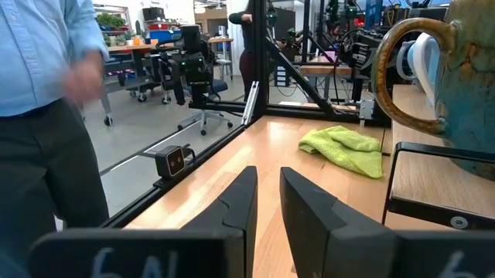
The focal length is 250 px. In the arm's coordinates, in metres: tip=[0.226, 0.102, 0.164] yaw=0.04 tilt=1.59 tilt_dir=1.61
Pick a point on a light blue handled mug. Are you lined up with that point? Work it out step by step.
Light blue handled mug: at (462, 126)
Spot straight below the gripper: below the picture
Offset right in the picture ≈ 0.132 m
Offset up in the picture ≈ 0.060 m
Picture right, in the arm's axes = (cos(yaw), sin(yaw)) = (cos(0.04), sin(0.04)) = (0.999, 0.040)
Picture up, in the arm's axes = (-sin(yaw), cos(yaw)) = (-0.040, 0.999)
Move = offset right · picture right + offset up · picture up = 0.132 · (0.999, 0.040) + 0.060 · (-0.040, 0.999) = (0.129, 0.065) m
New position = tip + move = (0.226, 0.102) + (0.129, 0.065) = (0.355, 0.167) m
Length of the move = √(0.129² + 0.065²) = 0.144 m
Lined up (within 0.02 m)? 0.144 ≥ 0.02, so no
